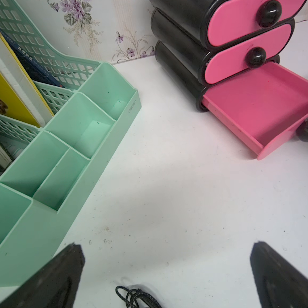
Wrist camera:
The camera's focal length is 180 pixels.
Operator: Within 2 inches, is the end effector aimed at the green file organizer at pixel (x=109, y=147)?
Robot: nope
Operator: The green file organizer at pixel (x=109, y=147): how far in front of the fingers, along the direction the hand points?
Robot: ~8.5 inches
